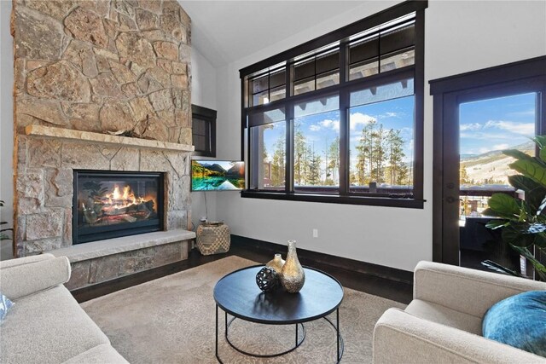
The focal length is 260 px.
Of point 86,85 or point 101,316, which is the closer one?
point 101,316

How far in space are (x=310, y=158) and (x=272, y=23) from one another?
1995mm

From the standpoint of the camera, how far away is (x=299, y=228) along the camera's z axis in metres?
3.76

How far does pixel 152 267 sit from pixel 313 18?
12.7 ft

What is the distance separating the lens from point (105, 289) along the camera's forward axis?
270 cm

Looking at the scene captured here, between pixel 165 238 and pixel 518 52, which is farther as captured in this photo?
pixel 165 238

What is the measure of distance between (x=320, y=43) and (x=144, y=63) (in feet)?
7.80

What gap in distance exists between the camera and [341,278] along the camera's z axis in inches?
117

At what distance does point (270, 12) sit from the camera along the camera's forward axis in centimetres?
353

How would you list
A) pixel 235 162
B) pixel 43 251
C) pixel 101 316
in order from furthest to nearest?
1. pixel 235 162
2. pixel 43 251
3. pixel 101 316

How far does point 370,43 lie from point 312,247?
2.73 metres

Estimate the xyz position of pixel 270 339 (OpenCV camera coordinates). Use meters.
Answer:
(-0.02, 1.10, 1.82)

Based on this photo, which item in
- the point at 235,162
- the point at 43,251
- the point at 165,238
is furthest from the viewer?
the point at 235,162

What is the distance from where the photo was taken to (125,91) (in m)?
3.30

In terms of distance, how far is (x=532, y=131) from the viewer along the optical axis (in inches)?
88.8

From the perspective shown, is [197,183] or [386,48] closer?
[386,48]

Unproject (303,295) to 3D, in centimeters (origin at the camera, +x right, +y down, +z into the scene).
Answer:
(19, 70, 161)

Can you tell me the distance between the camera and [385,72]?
119 inches

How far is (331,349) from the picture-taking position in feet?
5.60

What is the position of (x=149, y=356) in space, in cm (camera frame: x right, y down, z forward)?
(-78, 110, 165)

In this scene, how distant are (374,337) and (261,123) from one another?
3.79 meters

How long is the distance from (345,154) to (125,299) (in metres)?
2.90

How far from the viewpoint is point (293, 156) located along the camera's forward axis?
13.3 ft
